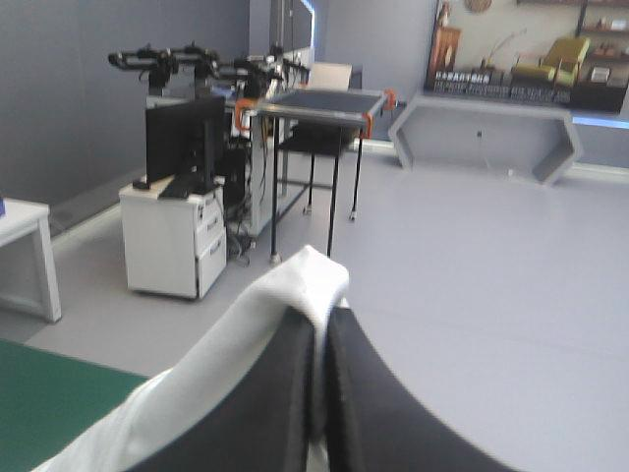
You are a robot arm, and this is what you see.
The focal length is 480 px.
how far is it point x=185, y=179 to point x=121, y=48
Give it in cm. Digits only.
Answer:
169
Depth of point x=63, y=70 from the viewer in cm? Digits only.
Answer:
307
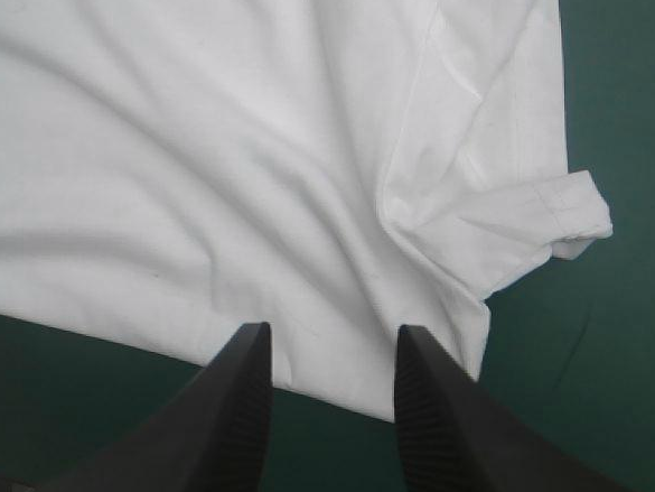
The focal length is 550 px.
how far is it point x=539, y=330 to point x=373, y=209
Give it in cm. Digits only.
Answer:
10
Depth of point x=539, y=330 from the viewer in cm? Digits only.
Answer:
26
